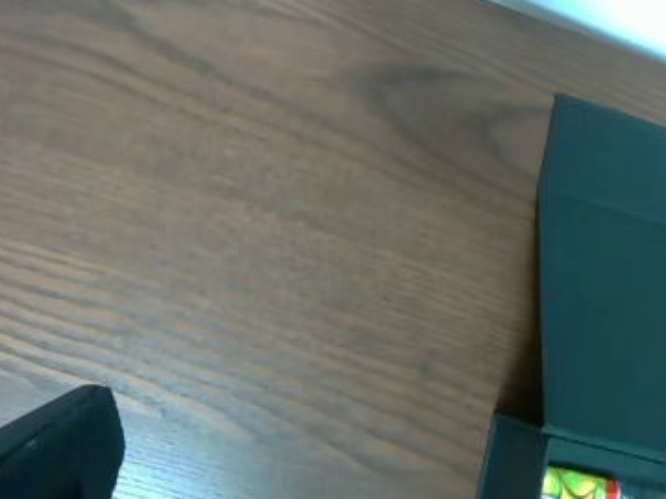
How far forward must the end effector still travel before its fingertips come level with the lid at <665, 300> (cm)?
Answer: 27.1 cm or so.
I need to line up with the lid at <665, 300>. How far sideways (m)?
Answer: Estimate: 0.187 m to the right.
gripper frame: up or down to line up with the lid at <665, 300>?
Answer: The gripper should go down.
